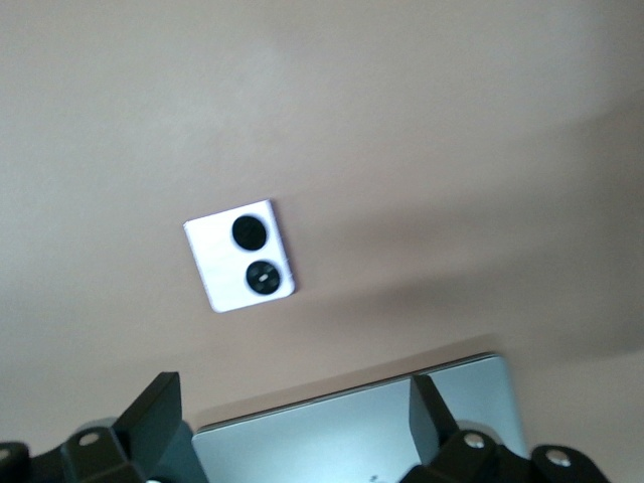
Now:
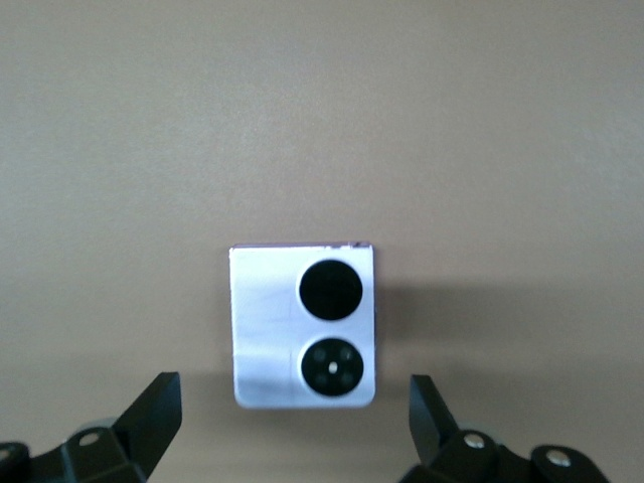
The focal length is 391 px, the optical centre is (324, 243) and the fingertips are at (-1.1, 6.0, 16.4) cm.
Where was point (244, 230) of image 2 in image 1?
[192, 209]
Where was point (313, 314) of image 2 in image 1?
[243, 249]
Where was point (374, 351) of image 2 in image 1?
[283, 263]
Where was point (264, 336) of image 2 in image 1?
[219, 269]
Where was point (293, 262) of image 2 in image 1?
[223, 222]
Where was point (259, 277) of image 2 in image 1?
[206, 235]
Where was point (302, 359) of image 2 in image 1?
[245, 277]
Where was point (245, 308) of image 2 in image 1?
[203, 255]
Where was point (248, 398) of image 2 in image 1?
[221, 307]
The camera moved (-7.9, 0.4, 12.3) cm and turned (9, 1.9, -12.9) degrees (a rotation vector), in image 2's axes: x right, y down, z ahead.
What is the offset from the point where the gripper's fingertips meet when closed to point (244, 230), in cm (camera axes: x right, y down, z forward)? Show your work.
In image 1: (192, 209)
Lens distortion: small
With the camera's turn undone = (192, 209) rotated by (-9, -1.9, 12.9) degrees = (183, 240)
Shift in x = 183 − 244 = -61 px
Pixels from centre = 183 − 324 = -141 px
Depth = (focal length × move right − pixels from centre × move ahead) / shift = (391 × (-7.9) − (-141) × 12.3) / (-61) = (-3088.9 − (-1734.3)) / (-61) = -1354.6 / (-61) = 22.2 cm
Right of the camera = (x − centre x) × depth / focal length = (244 − 324) × 22.2 / 391 = -4.5 cm
Down from the camera = (y − centre y) × depth / focal length = (230 − 243) × 22.2 / 391 = -0.7 cm
Offset = (right, down, depth) − fingertips = (-4.5, -0.7, 22.2) − (-1.1, 6.0, 16.4) = (-3.4, -6.7, 5.8) cm
Between the fingers? no
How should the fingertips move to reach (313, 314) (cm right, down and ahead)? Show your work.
In image 1: (243, 249)
Lens distortion: small
With the camera's turn undone = (243, 249) rotated by (-9, -1.9, 12.9) degrees = (222, 291)
Shift in x = 222 − 313 = -91 px
Pixels from centre = 222 − 324 = -102 px
Depth = (focal length × move right − pixels from centre × move ahead) / shift = (391 × (-7.9) − (-102) × 12.3) / (-91) = (-3088.9 − (-1254.6)) / (-91) = -1834.3 / (-91) = 20.2 cm
Right of the camera = (x − centre x) × depth / focal length = (313 − 324) × 20.2 / 391 = -0.6 cm
Down from the camera = (y − centre y) × depth / focal length = (314 − 243) × 20.2 / 391 = 3.7 cm
Offset = (right, down, depth) − fingertips = (-0.6, 3.7, 20.2) − (-1.1, 6.0, 16.4) = (0.5, -2.3, 3.8) cm
Between the fingers? no
